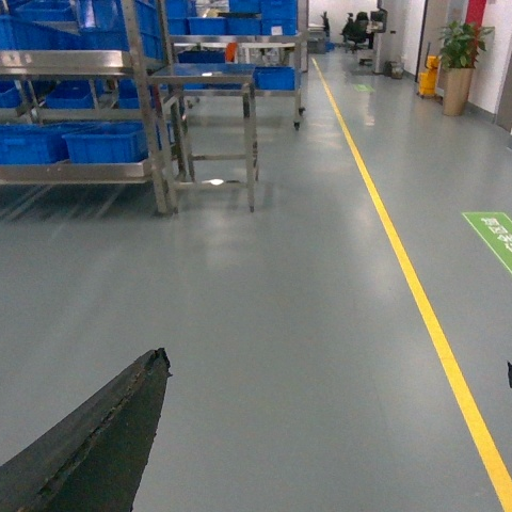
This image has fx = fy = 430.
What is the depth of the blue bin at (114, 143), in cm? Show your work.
Real span ≈ 41.0 cm
Endpoints: (67, 146), (147, 141)
Apparent span = √((147 − 67)² + (146 − 141)²) = 80 px
Depth = focal length × real span ÷ apparent span = 430 × 41.0 ÷ 80 = 220.4 cm
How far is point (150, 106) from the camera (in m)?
2.29
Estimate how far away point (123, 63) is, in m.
2.04
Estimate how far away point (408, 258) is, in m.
2.15
